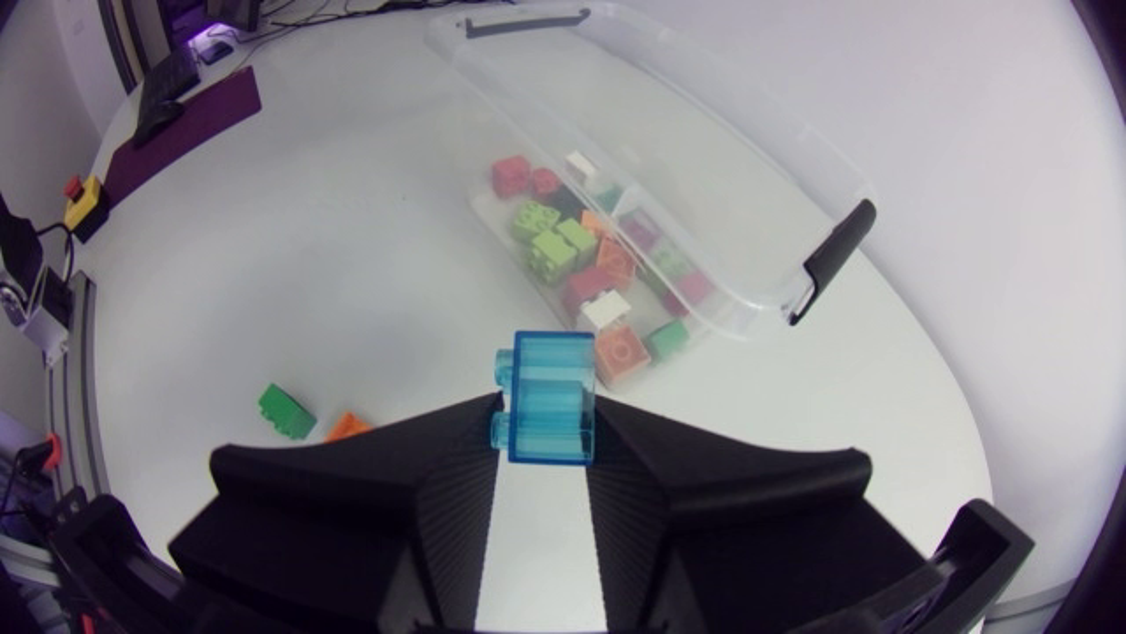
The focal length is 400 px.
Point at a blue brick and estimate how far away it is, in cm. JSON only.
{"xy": [548, 398], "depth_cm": 9.3}
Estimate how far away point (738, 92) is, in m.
0.244
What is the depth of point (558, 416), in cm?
9.2
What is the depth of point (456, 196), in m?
0.372
